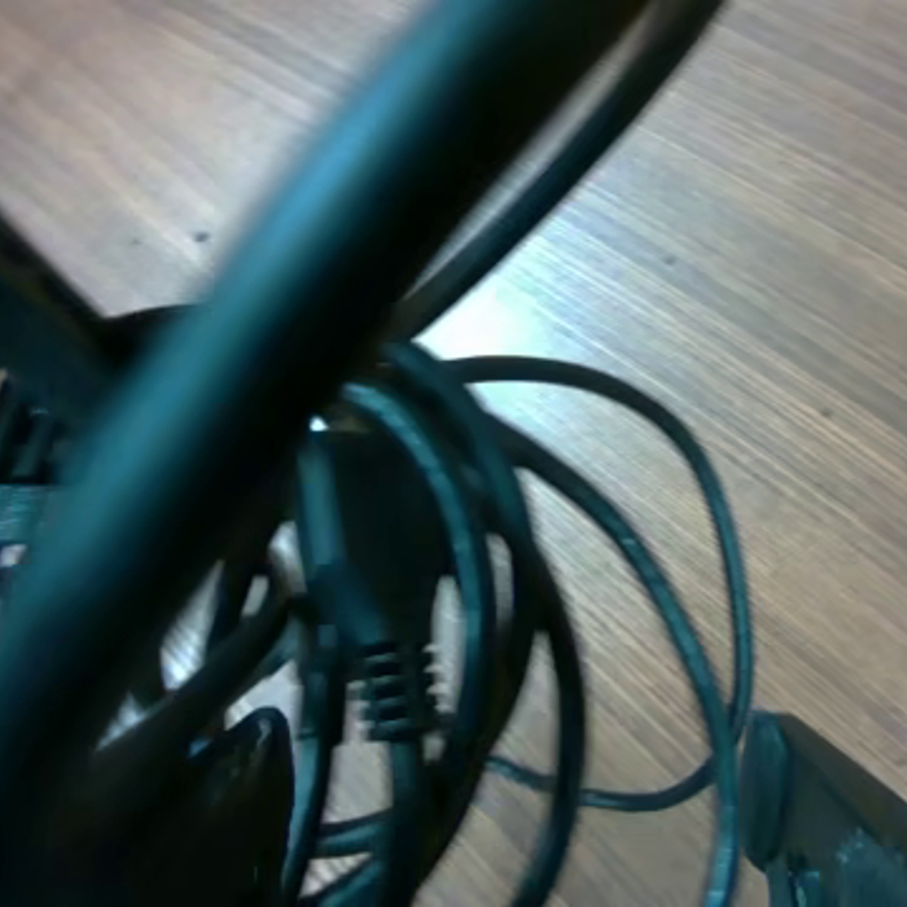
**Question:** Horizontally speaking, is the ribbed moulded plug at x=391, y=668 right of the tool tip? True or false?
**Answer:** false

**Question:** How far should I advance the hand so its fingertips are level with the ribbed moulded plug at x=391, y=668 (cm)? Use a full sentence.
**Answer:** The approach depth from the fingertips to the ribbed moulded plug at x=391, y=668 is about 1.1 cm.

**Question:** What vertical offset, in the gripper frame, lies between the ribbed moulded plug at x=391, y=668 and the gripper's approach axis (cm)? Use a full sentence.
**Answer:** The vertical component of the ribbed moulded plug at x=391, y=668's offset from the gripper axis, in the wrist image, is 0.3 cm up.

